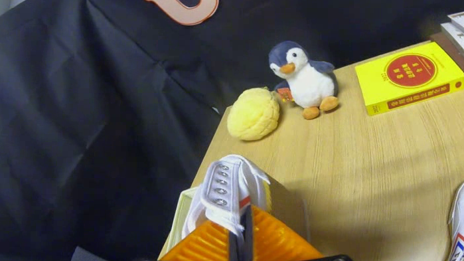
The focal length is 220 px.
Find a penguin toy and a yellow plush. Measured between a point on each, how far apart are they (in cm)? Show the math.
Penguin toy: at (307, 74), depth ≈ 52.1 cm
Yellow plush: at (254, 111), depth ≈ 58.9 cm
Offset across the image ≈ 16.7 cm
Depth offset = 58.9 − 52.1 = 6.8 cm
Straight-line distance = √(offset across the image² + depth offset²) = √(16.7² + 6.8²) = 18.0 cm
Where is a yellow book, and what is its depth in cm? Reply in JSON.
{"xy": [410, 76], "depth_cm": 38.4}
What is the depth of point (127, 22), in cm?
90.2
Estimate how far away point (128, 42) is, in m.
0.969
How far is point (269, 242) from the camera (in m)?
0.093
